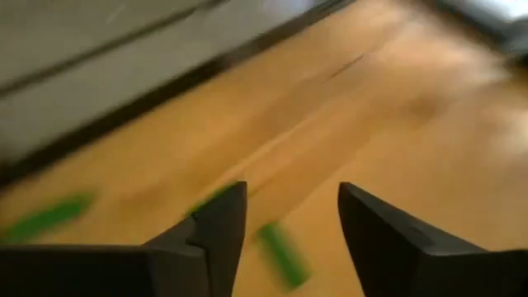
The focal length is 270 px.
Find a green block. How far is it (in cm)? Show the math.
Location: (285, 251)
Endpoints: (271, 262), (293, 248)
Apparent span = √((293 − 271)² + (262 − 248)²) = 26 px
Actual span ≈ 3.1 cm
Distance from the camera = focal length × actual span ÷ apparent span = 270 × 3.1 ÷ 26 = 32.2 cm
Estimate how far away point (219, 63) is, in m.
0.466
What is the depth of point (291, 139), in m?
0.409
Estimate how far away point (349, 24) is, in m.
0.578
